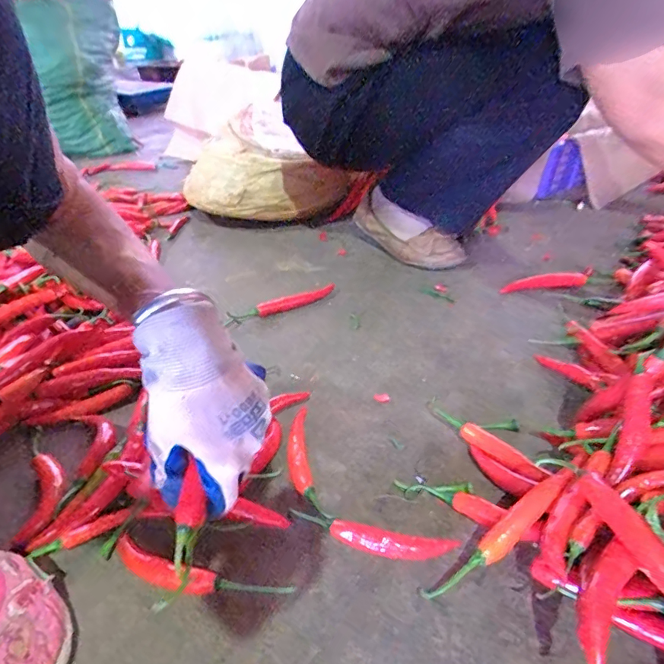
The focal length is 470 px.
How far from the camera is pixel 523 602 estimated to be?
347mm

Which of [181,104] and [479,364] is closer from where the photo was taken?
[479,364]

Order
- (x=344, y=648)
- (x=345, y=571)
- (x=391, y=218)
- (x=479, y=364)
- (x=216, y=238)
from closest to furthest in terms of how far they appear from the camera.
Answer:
(x=344, y=648)
(x=345, y=571)
(x=479, y=364)
(x=391, y=218)
(x=216, y=238)

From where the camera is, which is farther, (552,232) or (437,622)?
(552,232)

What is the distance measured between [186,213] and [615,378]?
2.833 feet

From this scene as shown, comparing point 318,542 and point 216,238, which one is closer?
point 318,542

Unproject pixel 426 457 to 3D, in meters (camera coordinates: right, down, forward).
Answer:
(0.092, 0.123, 0.459)

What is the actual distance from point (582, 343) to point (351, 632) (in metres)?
0.41

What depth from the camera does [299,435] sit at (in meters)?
0.47

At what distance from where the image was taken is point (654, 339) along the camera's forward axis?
47.1 cm

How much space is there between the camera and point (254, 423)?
1.032ft

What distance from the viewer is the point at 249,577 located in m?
0.36

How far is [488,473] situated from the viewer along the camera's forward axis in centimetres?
43.4

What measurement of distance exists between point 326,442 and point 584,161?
0.91m

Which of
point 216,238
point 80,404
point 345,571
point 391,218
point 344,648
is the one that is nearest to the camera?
point 344,648

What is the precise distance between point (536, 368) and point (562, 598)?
0.27m

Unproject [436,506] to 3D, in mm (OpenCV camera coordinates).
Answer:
(92, 154, 414)

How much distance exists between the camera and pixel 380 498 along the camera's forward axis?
42.3cm

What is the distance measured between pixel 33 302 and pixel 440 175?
0.65 metres

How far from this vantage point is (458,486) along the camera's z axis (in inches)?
16.70

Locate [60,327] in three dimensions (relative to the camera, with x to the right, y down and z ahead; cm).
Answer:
(-37.5, -0.6, 64.5)

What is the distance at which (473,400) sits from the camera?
524mm

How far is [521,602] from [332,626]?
141 mm
